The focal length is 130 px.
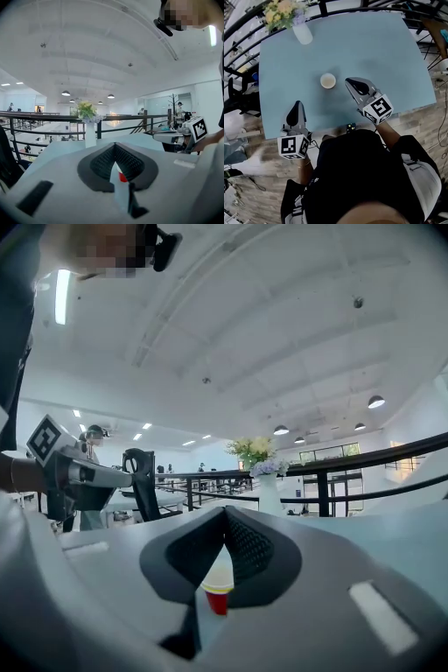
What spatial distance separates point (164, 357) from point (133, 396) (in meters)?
1.156

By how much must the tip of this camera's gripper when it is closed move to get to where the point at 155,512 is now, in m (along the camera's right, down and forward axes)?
(-0.344, 0.286, 0.488)

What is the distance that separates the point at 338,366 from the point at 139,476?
5.108 metres

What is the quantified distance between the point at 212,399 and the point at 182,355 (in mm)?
1884

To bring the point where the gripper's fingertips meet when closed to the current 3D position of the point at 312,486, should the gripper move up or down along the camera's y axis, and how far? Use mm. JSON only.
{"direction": "down", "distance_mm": 2113}

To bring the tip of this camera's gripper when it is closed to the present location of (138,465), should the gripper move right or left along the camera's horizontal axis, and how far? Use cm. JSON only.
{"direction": "left", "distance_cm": 51.5}

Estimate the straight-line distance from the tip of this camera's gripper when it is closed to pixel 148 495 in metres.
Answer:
0.635

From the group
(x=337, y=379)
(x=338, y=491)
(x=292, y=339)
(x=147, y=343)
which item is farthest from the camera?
(x=338, y=491)

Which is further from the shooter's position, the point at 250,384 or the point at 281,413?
the point at 281,413

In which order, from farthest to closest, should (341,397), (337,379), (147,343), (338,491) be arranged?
1. (338,491)
2. (341,397)
3. (337,379)
4. (147,343)

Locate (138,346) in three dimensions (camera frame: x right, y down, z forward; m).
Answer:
(-1.700, -1.969, 1.906)

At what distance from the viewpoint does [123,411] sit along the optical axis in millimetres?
2436

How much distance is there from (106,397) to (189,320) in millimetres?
2229

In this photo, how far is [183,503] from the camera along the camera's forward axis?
148.0cm

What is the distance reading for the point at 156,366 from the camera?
270.0 centimetres

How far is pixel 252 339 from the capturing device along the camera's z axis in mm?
2332

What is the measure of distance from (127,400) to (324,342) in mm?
4819

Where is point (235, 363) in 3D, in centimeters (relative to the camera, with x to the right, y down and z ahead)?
(27.8, -217.6, 303.6)

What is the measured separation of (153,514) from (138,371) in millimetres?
3288

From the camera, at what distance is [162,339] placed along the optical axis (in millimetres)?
2026

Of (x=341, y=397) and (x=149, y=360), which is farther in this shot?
(x=341, y=397)

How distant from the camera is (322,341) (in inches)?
82.45

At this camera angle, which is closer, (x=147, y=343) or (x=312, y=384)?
(x=147, y=343)

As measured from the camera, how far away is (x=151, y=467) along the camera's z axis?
0.696 meters

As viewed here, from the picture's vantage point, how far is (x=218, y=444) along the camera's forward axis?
22.487 ft

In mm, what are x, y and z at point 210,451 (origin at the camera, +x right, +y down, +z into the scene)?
(-691, 156, 6699)

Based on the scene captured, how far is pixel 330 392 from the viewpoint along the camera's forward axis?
3789 mm
